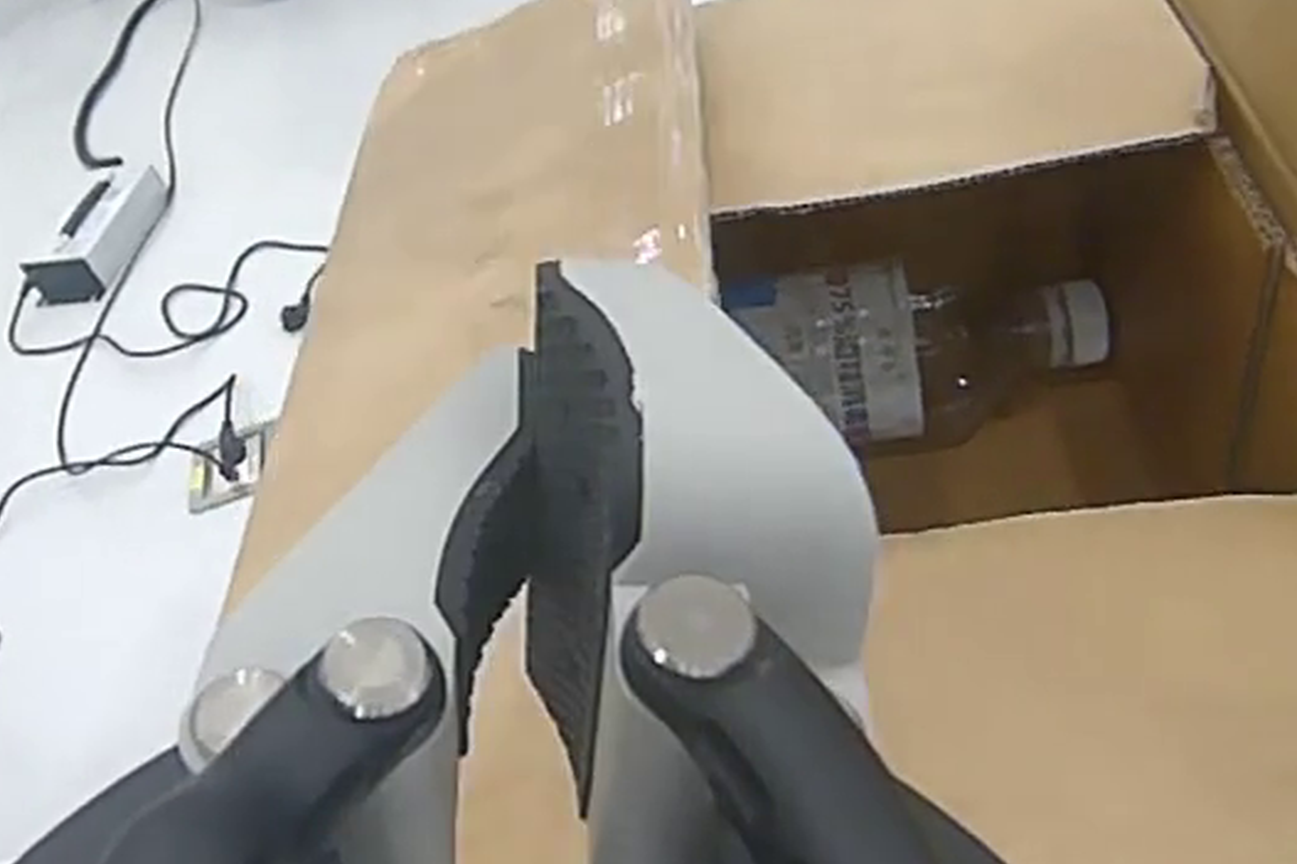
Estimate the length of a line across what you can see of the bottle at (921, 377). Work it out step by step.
True size ≈ 5.5 cm
Edge pixels: (915, 288), (926, 445)
Size in the image = √((926 - 915)² + (445 - 288)²) = 157 px
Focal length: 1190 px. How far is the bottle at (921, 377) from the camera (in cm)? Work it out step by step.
Depth = focal length × true size / size in the image = 1190 × 5.5 / 157 = 41.7 cm
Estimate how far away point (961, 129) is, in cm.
29.3
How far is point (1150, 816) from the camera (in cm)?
19.0
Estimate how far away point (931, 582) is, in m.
0.260
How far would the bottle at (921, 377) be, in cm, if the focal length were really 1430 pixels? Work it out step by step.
Depth = focal length × true size / size in the image = 1430 × 5.5 / 157 = 50.1 cm
